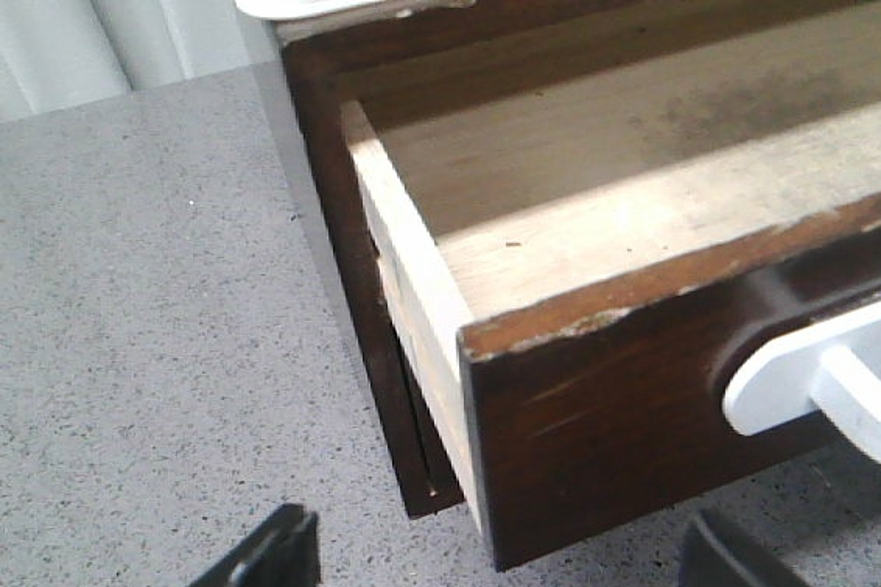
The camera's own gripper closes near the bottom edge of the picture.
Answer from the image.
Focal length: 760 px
[INFO] left-right and up-down from the gripper axis to the drawer at x=617, y=198 (inches): right by 1.8 and up by 0.9
[INFO] the white handle at x=835, y=365 forward distance from tips along the gripper's pointing direction (inches): 2.0
[INFO] jaw alignment to the white handle at x=835, y=365 (inches): right by 2.8 and up by 0.4
[INFO] the drawer at x=617, y=198 along-axis offset from the fingertips (inches): 7.4
